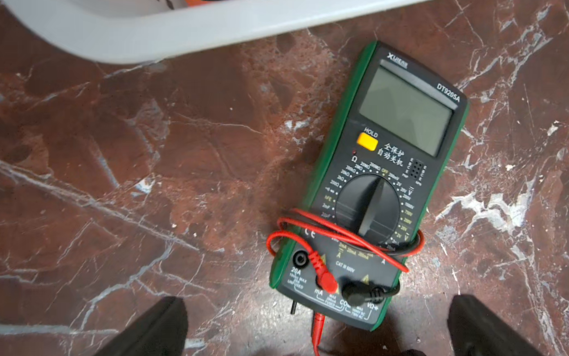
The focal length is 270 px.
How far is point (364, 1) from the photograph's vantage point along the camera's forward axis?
0.095 metres

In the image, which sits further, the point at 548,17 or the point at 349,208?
the point at 548,17

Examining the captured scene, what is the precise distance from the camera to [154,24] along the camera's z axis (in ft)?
0.308

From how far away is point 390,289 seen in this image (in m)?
0.181

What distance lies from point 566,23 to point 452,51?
0.110 meters

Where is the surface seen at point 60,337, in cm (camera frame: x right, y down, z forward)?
(-15.1, 10.0, 21.7)

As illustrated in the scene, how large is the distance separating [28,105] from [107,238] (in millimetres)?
95

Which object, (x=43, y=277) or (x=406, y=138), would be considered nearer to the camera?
(x=406, y=138)

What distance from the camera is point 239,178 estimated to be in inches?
8.17

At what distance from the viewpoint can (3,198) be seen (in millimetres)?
205

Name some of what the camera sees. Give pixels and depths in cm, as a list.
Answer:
- basket (350,1): 9.5 cm
- green multimeter (372,186): 17.5 cm
- tabletop (96,164): 20.3 cm
- looped leads (334,228): 16.6 cm

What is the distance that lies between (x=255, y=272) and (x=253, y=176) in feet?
0.220

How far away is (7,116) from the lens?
198 mm

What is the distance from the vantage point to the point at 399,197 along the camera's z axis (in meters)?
0.177

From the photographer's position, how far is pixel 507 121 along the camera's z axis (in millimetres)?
208

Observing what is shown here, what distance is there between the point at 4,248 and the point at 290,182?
191 mm

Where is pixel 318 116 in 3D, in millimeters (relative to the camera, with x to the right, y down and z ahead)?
(26, -44, 204)

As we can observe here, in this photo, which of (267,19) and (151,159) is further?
(151,159)
